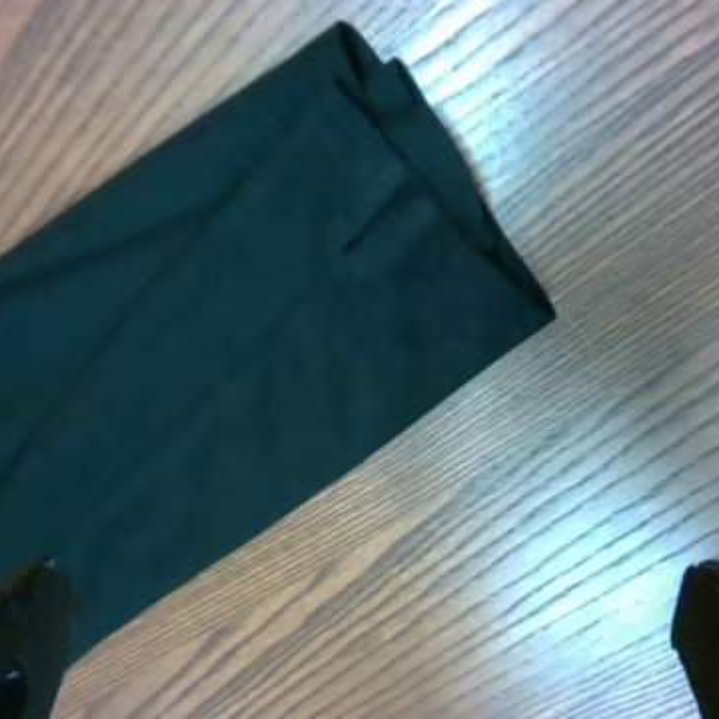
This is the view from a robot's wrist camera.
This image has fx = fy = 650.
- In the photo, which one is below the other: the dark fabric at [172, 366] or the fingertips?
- The fingertips.
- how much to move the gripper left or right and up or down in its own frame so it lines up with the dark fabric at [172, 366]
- 9.3 centimeters to the left, then 5.5 centimeters down.
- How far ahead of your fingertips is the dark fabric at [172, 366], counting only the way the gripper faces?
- 19.4 centimeters forward.
